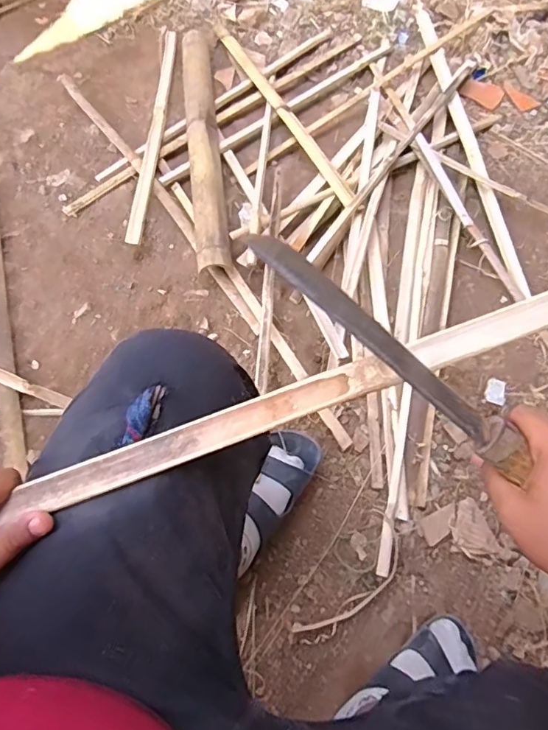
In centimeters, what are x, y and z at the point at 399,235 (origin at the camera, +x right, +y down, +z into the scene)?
(26.3, -27.2, 104.8)

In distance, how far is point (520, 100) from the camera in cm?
122.0

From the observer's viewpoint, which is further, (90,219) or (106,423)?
(90,219)

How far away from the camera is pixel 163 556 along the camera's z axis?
401 mm

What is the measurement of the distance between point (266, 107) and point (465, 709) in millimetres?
1199

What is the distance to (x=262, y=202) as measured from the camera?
3.321ft

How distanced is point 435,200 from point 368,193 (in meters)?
0.15

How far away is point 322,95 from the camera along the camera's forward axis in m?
1.29

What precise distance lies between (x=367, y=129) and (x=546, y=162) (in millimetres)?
434

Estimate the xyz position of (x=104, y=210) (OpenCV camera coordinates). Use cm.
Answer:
(-36.3, -33.4, 108.6)

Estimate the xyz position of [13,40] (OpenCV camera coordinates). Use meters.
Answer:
(-0.754, -0.942, 1.435)

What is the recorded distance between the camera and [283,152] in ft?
3.80

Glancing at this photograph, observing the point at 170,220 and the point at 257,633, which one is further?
the point at 170,220

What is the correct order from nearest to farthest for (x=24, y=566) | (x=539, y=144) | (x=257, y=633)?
(x=24, y=566) → (x=257, y=633) → (x=539, y=144)

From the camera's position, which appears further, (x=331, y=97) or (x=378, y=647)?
(x=331, y=97)

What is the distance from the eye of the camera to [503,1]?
1.36 m

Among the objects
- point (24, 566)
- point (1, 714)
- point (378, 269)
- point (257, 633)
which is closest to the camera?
point (1, 714)

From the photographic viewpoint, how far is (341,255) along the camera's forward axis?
102.8cm

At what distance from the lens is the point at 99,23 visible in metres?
1.47

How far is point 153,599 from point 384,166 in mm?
952

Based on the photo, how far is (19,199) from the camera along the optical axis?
1.11 metres

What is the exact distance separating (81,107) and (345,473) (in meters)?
1.10

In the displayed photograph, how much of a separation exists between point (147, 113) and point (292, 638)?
1.18 metres
